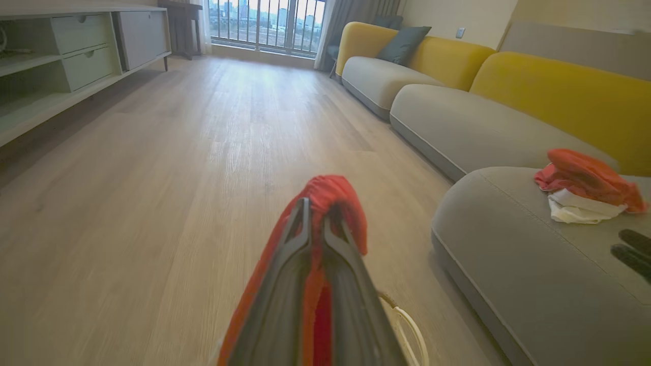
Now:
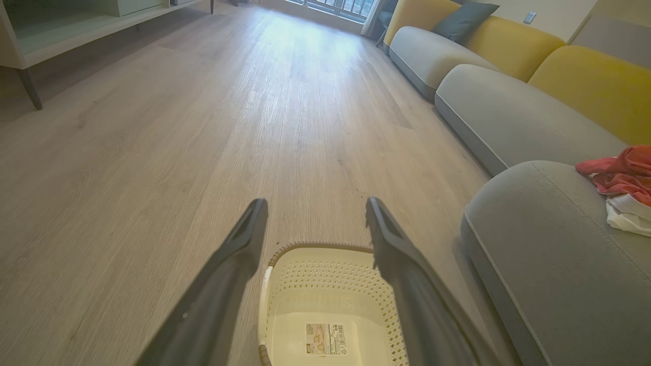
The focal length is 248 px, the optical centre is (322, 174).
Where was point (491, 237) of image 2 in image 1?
[457, 245]
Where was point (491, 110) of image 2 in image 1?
[440, 122]
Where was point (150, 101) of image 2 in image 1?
[110, 170]
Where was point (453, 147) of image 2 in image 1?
[415, 161]
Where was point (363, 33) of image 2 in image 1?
[316, 68]
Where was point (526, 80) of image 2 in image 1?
[467, 89]
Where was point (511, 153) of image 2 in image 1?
[465, 159]
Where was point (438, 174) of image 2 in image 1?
[404, 190]
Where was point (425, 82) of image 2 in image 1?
[379, 105]
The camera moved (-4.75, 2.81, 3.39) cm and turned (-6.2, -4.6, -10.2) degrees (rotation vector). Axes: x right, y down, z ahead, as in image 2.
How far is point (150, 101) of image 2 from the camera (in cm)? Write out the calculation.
In image 1: (110, 170)
Lens distortion: small
Without the rotation = (110, 170) rotated by (6.2, 4.6, 10.2) degrees = (145, 110)
Disparity in y = 110 - 101 = 9 px, too small to triangulate
Depth ≈ 95.9 cm
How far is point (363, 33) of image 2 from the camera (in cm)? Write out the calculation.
In image 1: (316, 68)
Lens distortion: small
Without the rotation = (316, 68) rotated by (6.2, 4.6, 10.2) degrees = (359, 37)
Disparity in x = 359 - 363 = -4 px, too small to triangulate
Depth ≈ 342.4 cm
